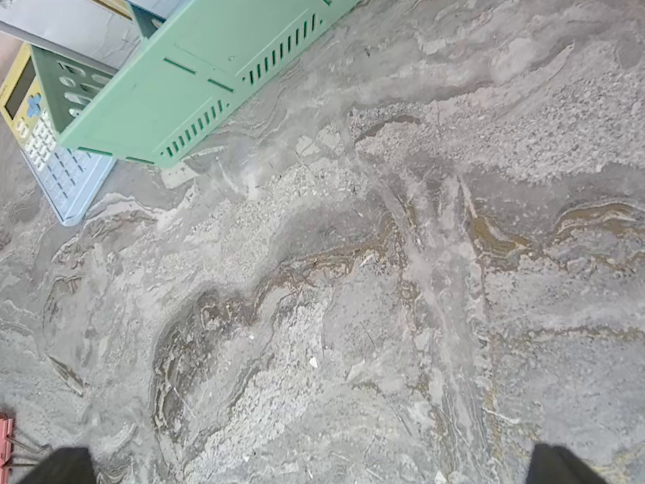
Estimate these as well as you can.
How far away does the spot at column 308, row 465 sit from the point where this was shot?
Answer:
I'd say 29 cm.
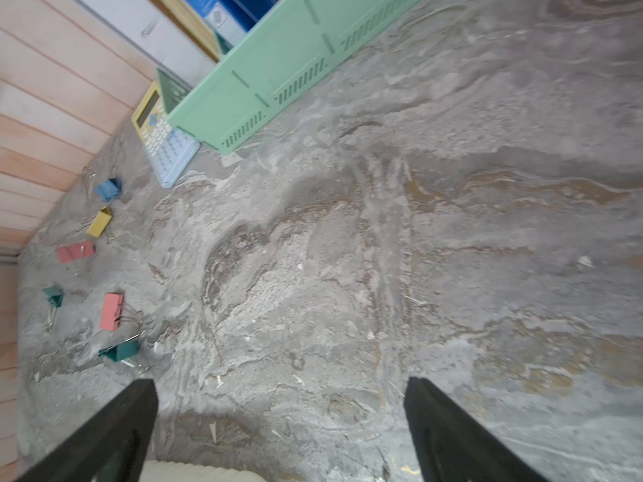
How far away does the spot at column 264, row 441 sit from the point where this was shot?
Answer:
I'd say 27 cm.
